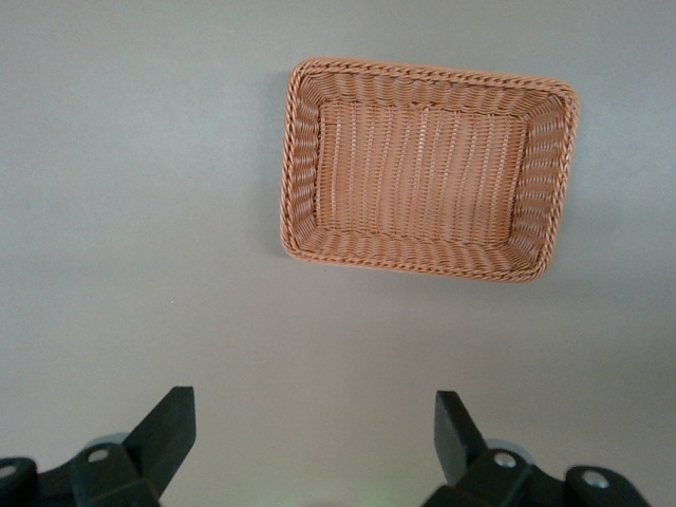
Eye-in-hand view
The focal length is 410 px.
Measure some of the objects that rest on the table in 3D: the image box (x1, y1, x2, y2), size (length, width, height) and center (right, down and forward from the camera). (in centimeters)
- brown wicker basket: [281, 59, 579, 282]; [34.2, 24.3, 6.4]; [10.5, -10.1, 52.8] cm

